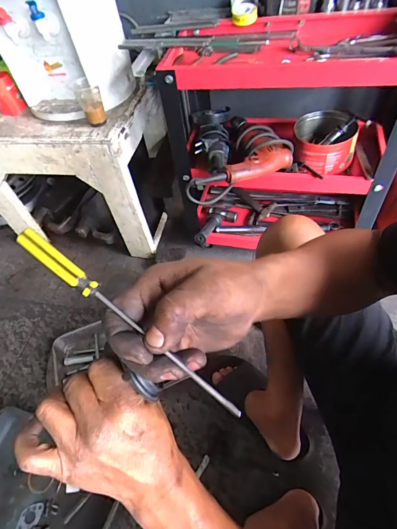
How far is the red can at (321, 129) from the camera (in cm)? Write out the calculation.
Endpoints: (327, 110), (327, 175)
Physical size ≈ 15.7 cm
Apparent size = 175 - 110 = 65 px
Focal length ≈ 320 px
Distance = focal length · physical size / apparent size = 320 · 15.7 / 65 = 77.3 cm
